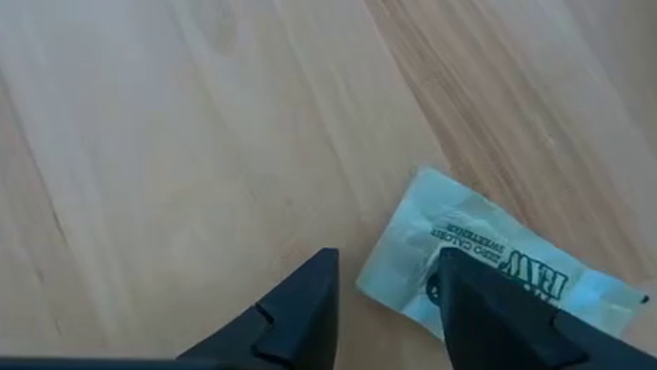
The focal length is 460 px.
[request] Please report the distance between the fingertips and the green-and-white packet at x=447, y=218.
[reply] 2 centimetres in a straight line.
